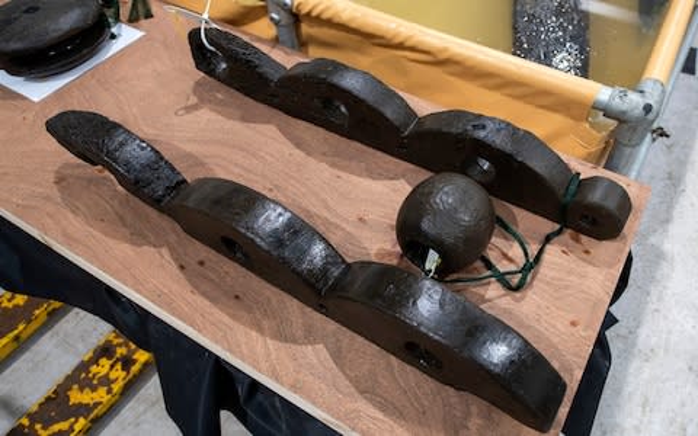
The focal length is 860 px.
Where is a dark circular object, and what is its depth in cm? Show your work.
Position in the image: (445, 221)
Endpoints: (403, 252), (486, 192)
Span in pixels = √((486 − 403)² + (252 − 192)²) = 102 px
Real span ≈ 13.1 cm
Distance from the camera = focal length × real span / span in pixels = 860 × 13.1 / 102 = 110.5 cm
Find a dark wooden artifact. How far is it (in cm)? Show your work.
Position in the image: (330, 278)
Endpoints: (51, 121), (557, 404)
Span in pixels = √((557 − 51)² + (404 − 121)²) = 580 px
Real span ≈ 73.5 cm
Distance from the camera = focal length × real span / span in pixels = 860 × 73.5 / 580 = 109.0 cm
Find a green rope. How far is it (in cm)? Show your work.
Position in the image: (524, 249)
Endpoints: (460, 284), (579, 180)
Span in pixels = √((579 − 460)² + (284 − 180)²) = 158 px
Real span ≈ 21.0 cm
Distance from the camera = focal length × real span / span in pixels = 860 × 21.0 / 158 = 114.3 cm
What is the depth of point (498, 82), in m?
1.37
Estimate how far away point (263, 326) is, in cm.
113.2
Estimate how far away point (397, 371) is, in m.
1.09
